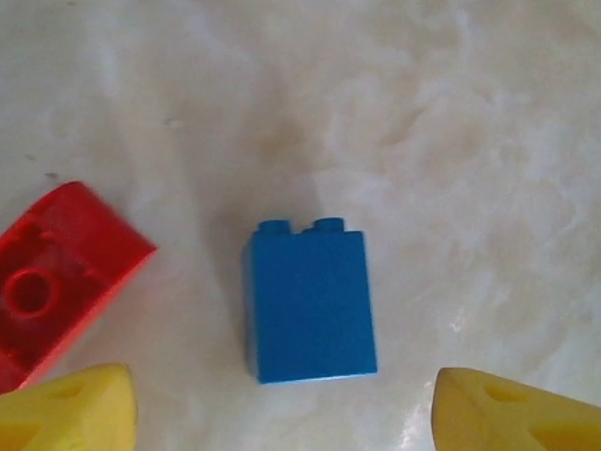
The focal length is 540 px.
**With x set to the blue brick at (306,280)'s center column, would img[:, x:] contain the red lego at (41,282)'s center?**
no

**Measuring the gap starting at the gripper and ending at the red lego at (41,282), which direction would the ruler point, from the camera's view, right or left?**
left

